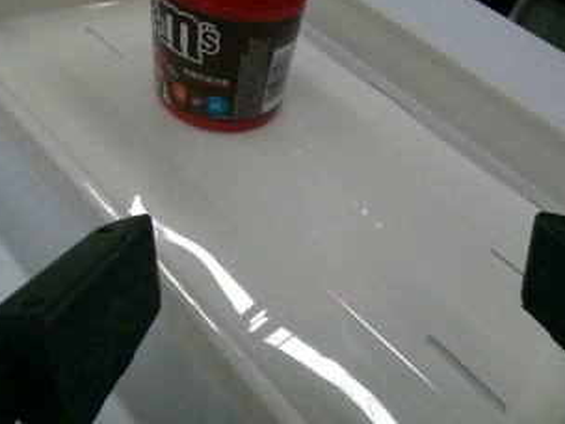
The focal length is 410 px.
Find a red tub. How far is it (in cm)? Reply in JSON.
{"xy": [227, 49], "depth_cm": 16.1}
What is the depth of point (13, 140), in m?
0.15
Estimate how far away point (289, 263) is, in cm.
16.4
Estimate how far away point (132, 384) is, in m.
0.12
